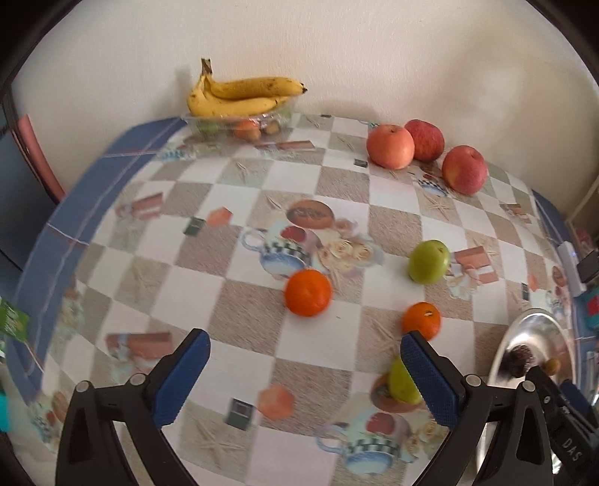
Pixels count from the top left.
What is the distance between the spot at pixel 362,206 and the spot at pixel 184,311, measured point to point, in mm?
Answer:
~226 mm
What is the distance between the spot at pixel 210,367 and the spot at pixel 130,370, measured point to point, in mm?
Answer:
~92 mm
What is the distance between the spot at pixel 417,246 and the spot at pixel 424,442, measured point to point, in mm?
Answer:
~185 mm
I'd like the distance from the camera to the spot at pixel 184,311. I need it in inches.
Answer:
~7.7 in
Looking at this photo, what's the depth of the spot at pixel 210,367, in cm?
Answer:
~17.2 cm
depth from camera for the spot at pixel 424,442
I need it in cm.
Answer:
~13.7 cm
